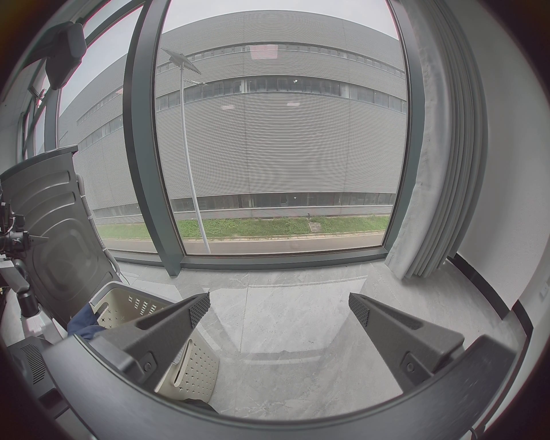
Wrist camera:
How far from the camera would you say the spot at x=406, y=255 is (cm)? 66 centimetres.
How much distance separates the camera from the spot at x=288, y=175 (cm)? 74 centimetres.
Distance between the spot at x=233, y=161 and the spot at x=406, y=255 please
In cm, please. 106 centimetres.
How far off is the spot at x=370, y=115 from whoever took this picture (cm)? 61 centimetres.
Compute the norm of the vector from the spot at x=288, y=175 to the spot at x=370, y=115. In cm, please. 57 centimetres.
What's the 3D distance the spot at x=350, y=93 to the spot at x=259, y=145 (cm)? 54 centimetres.
